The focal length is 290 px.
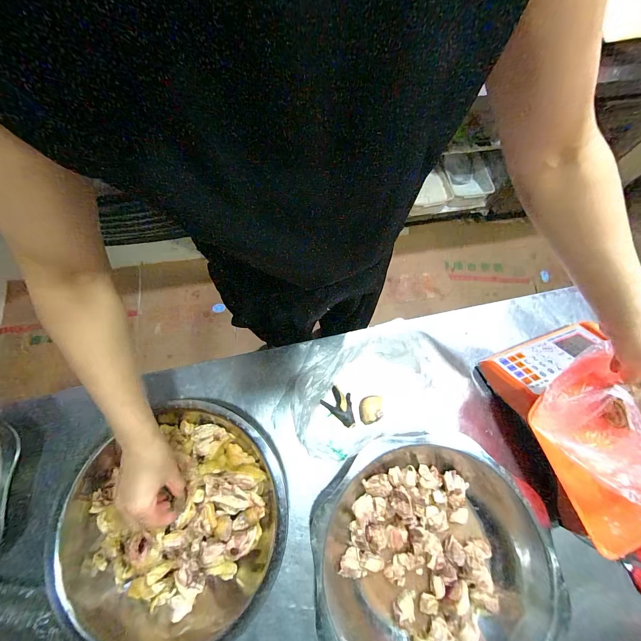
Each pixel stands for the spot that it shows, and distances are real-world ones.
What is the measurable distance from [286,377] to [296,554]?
0.953 feet

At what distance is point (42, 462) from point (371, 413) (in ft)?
1.880

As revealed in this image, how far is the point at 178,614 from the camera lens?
41.0cm

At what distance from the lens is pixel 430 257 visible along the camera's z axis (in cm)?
157.9

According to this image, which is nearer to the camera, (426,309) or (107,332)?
(107,332)

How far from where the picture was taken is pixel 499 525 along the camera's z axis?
1.538 feet

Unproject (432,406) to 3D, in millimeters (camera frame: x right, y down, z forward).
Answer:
(211, 163, 545)

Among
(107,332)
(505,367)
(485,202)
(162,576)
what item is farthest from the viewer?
(485,202)

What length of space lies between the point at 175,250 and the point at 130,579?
1436 millimetres

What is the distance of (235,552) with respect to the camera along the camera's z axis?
42.8 cm

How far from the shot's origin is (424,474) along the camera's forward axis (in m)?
0.496

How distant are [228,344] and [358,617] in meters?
1.250

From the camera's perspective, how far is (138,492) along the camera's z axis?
35.6cm

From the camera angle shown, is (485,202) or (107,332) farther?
(485,202)

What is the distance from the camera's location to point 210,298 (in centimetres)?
155.6

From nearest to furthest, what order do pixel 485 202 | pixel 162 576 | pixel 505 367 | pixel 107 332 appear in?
pixel 107 332 → pixel 162 576 → pixel 505 367 → pixel 485 202

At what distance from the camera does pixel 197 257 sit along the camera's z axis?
159.3cm

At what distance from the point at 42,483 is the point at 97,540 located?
0.137 m

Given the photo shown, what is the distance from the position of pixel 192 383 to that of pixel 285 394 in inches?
7.19

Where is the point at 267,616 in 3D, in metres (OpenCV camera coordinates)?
(-0.084, 0.467, 0.457)

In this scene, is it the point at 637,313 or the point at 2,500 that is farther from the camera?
the point at 2,500

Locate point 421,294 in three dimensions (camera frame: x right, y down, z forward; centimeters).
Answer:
(52.7, -13.6, 151.1)

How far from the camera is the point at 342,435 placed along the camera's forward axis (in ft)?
1.709
